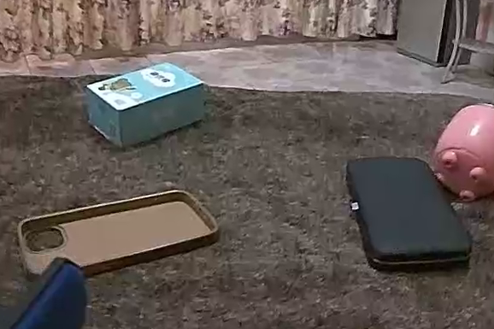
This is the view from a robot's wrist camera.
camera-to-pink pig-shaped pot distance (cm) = 45.2
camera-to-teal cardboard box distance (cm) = 51.1
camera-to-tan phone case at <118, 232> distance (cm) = 38.0
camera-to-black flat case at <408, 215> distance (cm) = 41.0
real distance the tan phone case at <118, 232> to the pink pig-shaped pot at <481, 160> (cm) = 31.4
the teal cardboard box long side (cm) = 13.0
